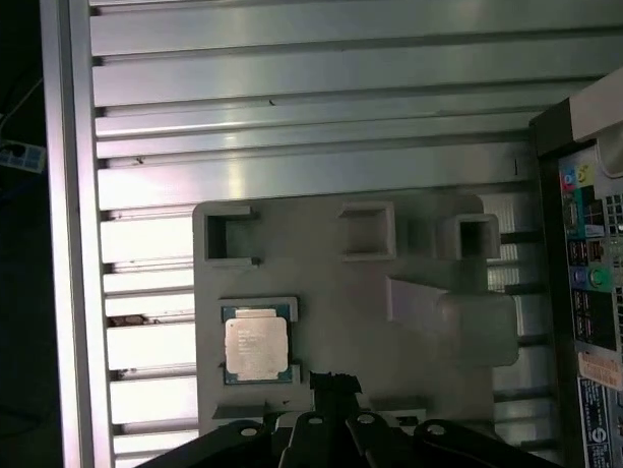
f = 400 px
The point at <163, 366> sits 12 inches from the camera.
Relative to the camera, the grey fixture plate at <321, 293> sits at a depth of 12 inches.
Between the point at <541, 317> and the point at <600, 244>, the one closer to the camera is the point at <600, 244>.
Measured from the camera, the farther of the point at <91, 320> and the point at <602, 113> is the point at <91, 320>.
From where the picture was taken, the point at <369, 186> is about 12 inches away.
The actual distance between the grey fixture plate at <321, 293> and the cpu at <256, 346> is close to 2 inches.
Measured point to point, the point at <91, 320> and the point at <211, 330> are 4 inches apart.
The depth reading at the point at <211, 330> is 11 inches.
